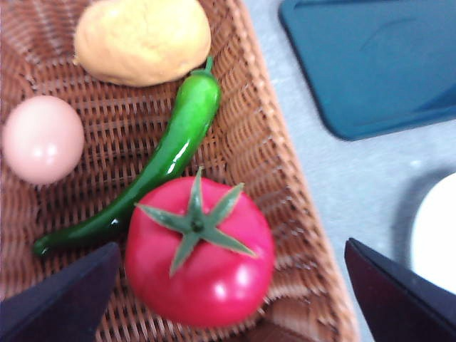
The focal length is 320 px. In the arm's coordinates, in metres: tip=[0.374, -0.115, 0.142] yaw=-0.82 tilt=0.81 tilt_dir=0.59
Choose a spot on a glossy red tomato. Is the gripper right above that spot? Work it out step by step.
Glossy red tomato: pixel (200, 252)
Going straight down, the gripper lands at: (225, 262)
Offset right in the image ≈ -0.012 m
Offset up in the image ≈ 0.005 m
Image right, in the arm's axes = (cos(yaw), sin(yaw)) = (cos(-0.82), sin(-0.82)) = (0.682, -0.731)
Image up, in the arm's axes = (-sin(yaw), cos(yaw)) = (0.731, 0.682)
Move = offset right × image right + offset up × image up = -0.012 × (0.682, -0.731) + 0.005 × (0.731, 0.682) = (-0.005, 0.012) m
New position = tip + move = (0.374, -0.115) + (-0.005, 0.012) = (0.369, -0.103) m
Length of the move = √((-0.005)² + 0.012²) = 0.013 m
Lined up (within 0.02 m)? 0.013 < 0.02, so yes
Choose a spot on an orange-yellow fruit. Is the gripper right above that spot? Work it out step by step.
Orange-yellow fruit: pixel (143, 39)
Going straight down, the gripper lands at: (225, 262)
Offset right in the image ≈ -0.052 m
Offset up in the image ≈ 0.138 m
Image right, in the arm's axes = (cos(yaw), sin(yaw)) = (cos(-0.82), sin(-0.82)) = (0.682, -0.731)
Image up, in the arm's axes = (-sin(yaw), cos(yaw)) = (0.731, 0.682)
Move = offset right × image right + offset up × image up = -0.052 × (0.682, -0.731) + 0.138 × (0.731, 0.682) = (0.065, 0.132) m
New position = tip + move = (0.374, -0.115) + (0.065, 0.132) = (0.439, 0.017) m
Length of the move = √(0.065² + 0.132²) = 0.147 m
Lined up (within 0.02 m)? 0.147 ≥ 0.02, so no
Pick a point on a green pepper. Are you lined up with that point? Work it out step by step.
Green pepper: pixel (167, 152)
Going straight down, the gripper lands at: (225, 262)
Offset right in the image ≈ -0.033 m
Offset up in the image ≈ 0.076 m
Image right, in the arm's axes = (cos(yaw), sin(yaw)) = (cos(-0.82), sin(-0.82)) = (0.682, -0.731)
Image up, in the arm's axes = (-sin(yaw), cos(yaw)) = (0.731, 0.682)
Move = offset right × image right + offset up × image up = -0.033 × (0.682, -0.731) + 0.076 × (0.731, 0.682) = (0.033, 0.076) m
New position = tip + move = (0.374, -0.115) + (0.033, 0.076) = (0.407, -0.039) m
Length of the move = √(0.033² + 0.076²) = 0.083 m
Lined up (within 0.02 m)? 0.083 ≥ 0.02, so no
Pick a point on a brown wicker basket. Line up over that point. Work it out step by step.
Brown wicker basket: pixel (285, 172)
Going straight down, the gripper lands at: (225, 262)
Offset right in the image ≈ 0.039 m
Offset up in the image ≈ 0.058 m
Image right, in the arm's axes = (cos(yaw), sin(yaw)) = (cos(-0.82), sin(-0.82)) = (0.682, -0.731)
Image up, in the arm's axes = (-sin(yaw), cos(yaw)) = (0.731, 0.682)
Move = offset right × image right + offset up × image up = 0.039 × (0.682, -0.731) + 0.058 × (0.731, 0.682) = (0.069, 0.011) m
New position = tip + move = (0.374, -0.115) + (0.069, 0.011) = (0.443, -0.104) m
Length of the move = √(0.069² + 0.011²) = 0.070 m
Lined up to begin with (within 0.02 m)? 0.070 ≥ 0.02, so no
